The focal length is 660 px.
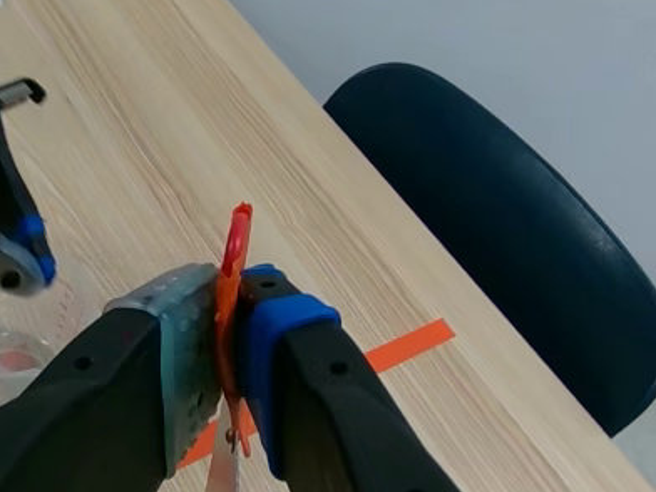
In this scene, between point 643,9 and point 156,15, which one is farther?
point 643,9

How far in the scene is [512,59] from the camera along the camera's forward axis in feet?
3.239

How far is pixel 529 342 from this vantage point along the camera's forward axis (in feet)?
1.989

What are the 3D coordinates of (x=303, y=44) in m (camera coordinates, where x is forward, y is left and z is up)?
(0.960, 0.037, 0.291)

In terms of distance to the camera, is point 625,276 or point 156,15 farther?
point 156,15

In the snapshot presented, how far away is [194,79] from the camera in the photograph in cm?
66.3

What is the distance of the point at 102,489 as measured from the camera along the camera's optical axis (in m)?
0.083

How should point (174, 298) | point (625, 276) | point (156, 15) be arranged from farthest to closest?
point (156, 15)
point (625, 276)
point (174, 298)

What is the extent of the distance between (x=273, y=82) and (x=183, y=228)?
24.5 centimetres

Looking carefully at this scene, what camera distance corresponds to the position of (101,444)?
8.1 centimetres

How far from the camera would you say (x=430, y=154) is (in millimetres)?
670

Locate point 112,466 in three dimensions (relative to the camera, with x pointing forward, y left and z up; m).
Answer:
(0.085, 0.029, -0.030)

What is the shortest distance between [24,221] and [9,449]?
27.0 cm

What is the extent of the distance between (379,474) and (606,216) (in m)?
1.266

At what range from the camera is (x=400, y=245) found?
606mm

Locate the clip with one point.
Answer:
(235, 253)

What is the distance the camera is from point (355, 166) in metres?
0.660
